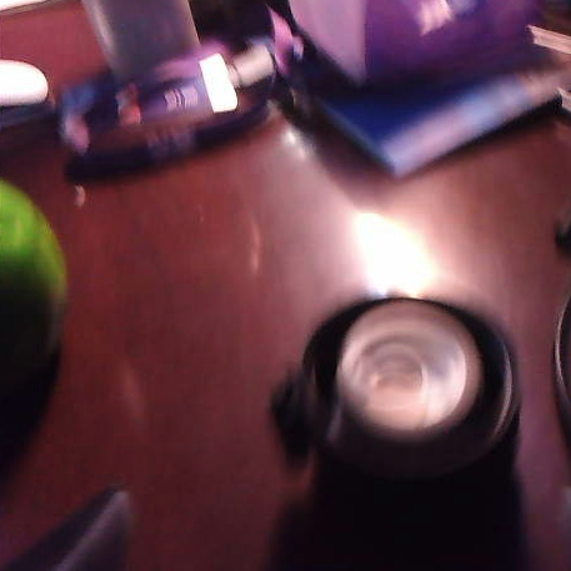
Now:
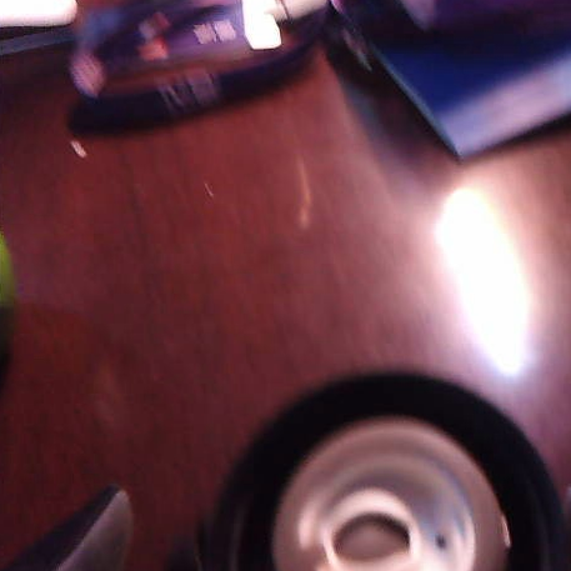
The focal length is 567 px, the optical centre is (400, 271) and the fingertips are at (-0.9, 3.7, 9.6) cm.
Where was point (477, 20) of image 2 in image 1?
[398, 75]
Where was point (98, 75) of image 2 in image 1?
[84, 137]
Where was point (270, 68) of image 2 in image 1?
[233, 123]
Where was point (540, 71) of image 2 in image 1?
[448, 107]
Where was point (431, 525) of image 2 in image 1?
[433, 364]
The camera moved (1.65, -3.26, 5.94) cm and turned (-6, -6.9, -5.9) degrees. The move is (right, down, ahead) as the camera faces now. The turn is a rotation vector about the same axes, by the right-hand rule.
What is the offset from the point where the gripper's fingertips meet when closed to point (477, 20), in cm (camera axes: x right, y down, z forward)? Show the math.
Same point in image 1: (398, 75)
Lens distortion: small
Without the rotation = (398, 75) rotated by (6, 6.9, 5.9) degrees = (492, 8)
Parallax in x = 492 − 477 = 15 px
Pixels from centre = 492 − 400 = 92 px
Depth = (focal length × move right − pixels from centre × move ahead) ÷ parallax = (567 × 1.65 − 92 × 5.94) ÷ 15 = (935.55 − 546.48) ÷ 15 = 389.07 ÷ 15 = 25.9 cm
Right of the camera = (x − centre x) × depth ÷ focal length = (477 − 400) × 25.9 ÷ 567 = 3.5 cm
Down from the camera = (y − centre y) × depth ÷ focal length = (20 − 271) × 25.9 ÷ 567 = -11.5 cm
Offset = (right, down, depth) − fingertips = (3.5, -11.5, 25.9) − (-0.9, 3.7, 9.6) = (4.4, -15.2, 16.3) cm
Between the fingers? no
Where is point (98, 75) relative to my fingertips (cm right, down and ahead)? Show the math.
Same point in image 1: (84, 137)
Lens distortion: small
Without the rotation = (84, 137) rotated by (6, 6.9, 5.9) degrees = (177, 54)
Parallax in x = 177 − 98 = 79 px
Pixels from centre = 177 − 400 = -223 px
Depth = (focal length × move right − pixels from centre × move ahead) ÷ parallax = (567 × 1.65 − (-223) × 5.94) ÷ 79 = (935.55 − (-1324.62)) ÷ 79 = 2260.17 ÷ 79 = 28.6 cm
Right of the camera = (x − centre x) × depth ÷ focal length = (98 − 400) × 28.6 ÷ 567 = -15.2 cm
Down from the camera = (y − centre y) × depth ÷ focal length = (75 − 271) × 28.6 ÷ 567 = -9.9 cm
Offset = (right, down, depth) − fingertips = (-15.2, -9.9, 28.6) − (-0.9, 3.7, 9.6) = (-14.3, -13.6, 19.0) cm
Between the fingers? no
